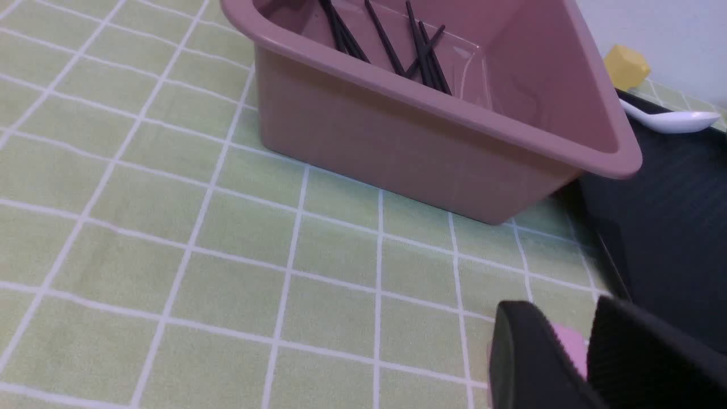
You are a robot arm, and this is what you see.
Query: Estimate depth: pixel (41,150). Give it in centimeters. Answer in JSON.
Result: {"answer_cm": 24.8}
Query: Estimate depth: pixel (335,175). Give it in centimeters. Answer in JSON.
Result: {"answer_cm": 31.0}
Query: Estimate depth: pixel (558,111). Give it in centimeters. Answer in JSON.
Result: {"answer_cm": 33.8}
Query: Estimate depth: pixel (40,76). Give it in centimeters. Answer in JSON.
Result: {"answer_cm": 27.8}
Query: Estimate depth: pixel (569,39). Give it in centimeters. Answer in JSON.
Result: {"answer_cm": 36.1}
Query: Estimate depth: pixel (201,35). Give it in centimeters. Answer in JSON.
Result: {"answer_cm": 35.3}
